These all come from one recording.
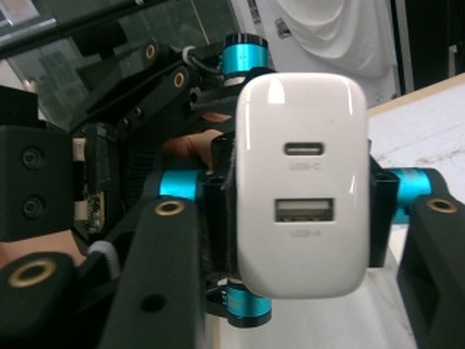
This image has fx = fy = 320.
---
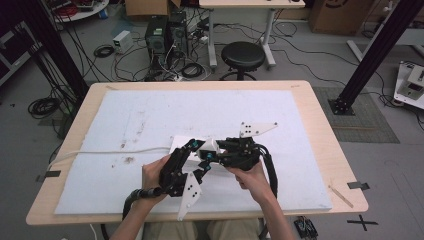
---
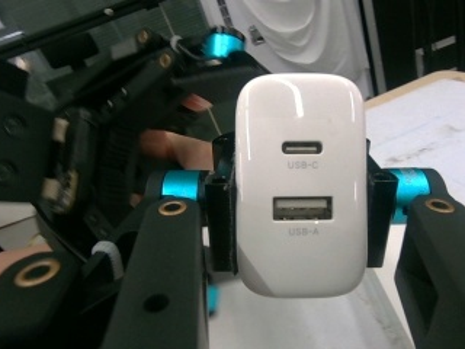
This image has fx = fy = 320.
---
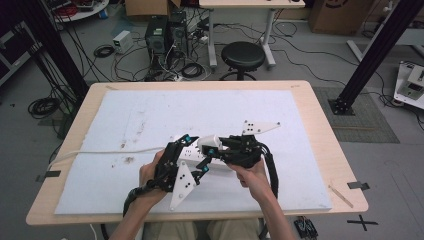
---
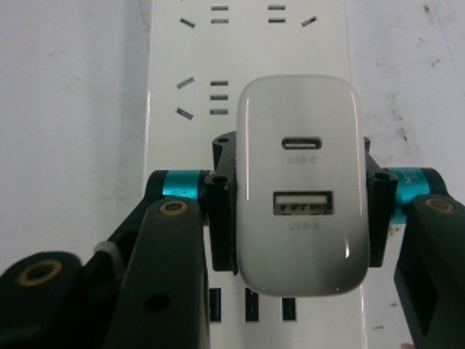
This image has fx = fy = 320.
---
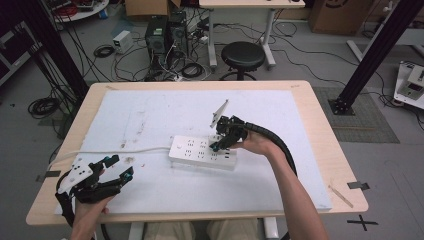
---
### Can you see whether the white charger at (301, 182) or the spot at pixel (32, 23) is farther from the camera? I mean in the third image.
The spot at pixel (32, 23) is further.

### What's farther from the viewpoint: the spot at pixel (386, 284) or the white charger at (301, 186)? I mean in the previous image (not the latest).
The spot at pixel (386, 284) is the more distant one.

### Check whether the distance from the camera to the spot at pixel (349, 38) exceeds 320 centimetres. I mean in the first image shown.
No.

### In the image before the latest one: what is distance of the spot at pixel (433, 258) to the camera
It's roughly 6.0 centimetres from the lens.

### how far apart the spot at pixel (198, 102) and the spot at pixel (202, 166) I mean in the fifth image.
Around 2.7 centimetres.

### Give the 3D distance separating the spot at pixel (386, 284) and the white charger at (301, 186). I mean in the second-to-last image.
It comes to 9.5 centimetres.

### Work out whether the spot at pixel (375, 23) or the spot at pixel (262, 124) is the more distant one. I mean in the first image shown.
It would be the spot at pixel (375, 23).

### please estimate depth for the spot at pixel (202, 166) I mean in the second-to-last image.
It's about 12.9 centimetres away.

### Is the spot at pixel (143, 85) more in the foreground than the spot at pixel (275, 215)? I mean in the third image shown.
No.

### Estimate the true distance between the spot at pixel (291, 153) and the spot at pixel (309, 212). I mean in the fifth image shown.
Around 1.7 centimetres.

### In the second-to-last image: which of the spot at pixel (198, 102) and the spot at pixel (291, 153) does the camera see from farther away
I think the spot at pixel (198, 102).

